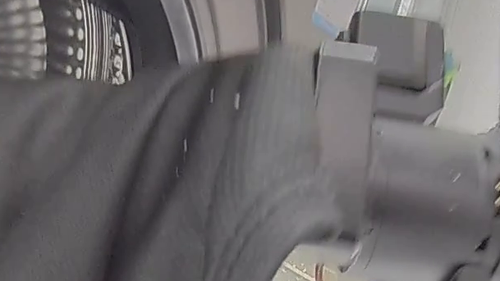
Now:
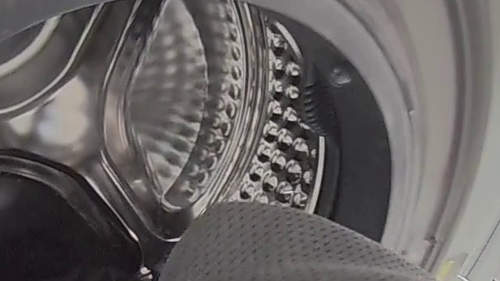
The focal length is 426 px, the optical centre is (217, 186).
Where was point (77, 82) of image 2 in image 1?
out of view
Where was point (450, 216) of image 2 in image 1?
hidden
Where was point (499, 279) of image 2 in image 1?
hidden
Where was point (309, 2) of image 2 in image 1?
out of view
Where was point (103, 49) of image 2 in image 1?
out of view
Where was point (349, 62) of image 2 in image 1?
out of view
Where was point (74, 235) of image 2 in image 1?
out of view
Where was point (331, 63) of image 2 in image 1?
out of view
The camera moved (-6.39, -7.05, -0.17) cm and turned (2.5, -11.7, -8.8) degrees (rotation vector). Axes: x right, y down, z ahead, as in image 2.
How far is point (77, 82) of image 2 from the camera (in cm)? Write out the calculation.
Match in image 1: out of view, so can't triangulate
Estimated depth ≈ 39.0 cm
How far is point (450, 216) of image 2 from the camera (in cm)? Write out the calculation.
Match in image 1: hidden, so can't triangulate
Estimated depth ≈ 29.2 cm
